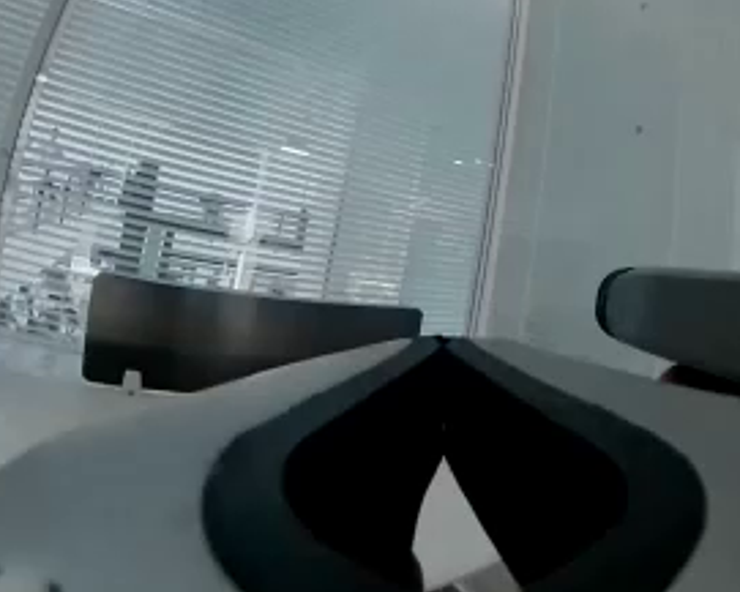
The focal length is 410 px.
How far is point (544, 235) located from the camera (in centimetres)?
103.2

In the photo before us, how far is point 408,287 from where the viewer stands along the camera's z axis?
1112 mm

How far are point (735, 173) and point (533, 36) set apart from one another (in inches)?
29.80

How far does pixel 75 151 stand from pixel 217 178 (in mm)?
291

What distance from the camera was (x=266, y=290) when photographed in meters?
0.950

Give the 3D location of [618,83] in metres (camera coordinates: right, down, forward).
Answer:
(0.611, -0.490, 0.794)

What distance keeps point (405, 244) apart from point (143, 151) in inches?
25.61

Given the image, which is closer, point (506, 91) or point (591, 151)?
point (591, 151)

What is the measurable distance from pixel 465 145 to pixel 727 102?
0.687 metres

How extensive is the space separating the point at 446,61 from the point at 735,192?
0.803m

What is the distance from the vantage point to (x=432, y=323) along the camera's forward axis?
3.850ft

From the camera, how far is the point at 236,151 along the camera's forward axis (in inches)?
33.17

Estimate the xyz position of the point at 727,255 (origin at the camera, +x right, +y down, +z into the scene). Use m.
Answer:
(0.681, -0.027, 0.633)

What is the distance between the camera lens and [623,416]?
0.075 m

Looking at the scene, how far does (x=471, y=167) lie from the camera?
1.112 metres

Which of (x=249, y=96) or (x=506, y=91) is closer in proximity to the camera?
(x=249, y=96)

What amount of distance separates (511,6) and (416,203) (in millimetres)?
745

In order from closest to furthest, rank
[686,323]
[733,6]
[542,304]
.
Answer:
[686,323] < [733,6] < [542,304]

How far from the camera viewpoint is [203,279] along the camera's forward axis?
2.911 feet

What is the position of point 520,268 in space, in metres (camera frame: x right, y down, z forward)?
(0.413, -0.061, 1.112)

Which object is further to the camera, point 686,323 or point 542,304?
point 542,304

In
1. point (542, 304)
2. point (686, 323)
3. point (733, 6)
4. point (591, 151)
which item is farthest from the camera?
point (542, 304)

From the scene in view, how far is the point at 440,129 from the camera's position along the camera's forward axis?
1036 mm
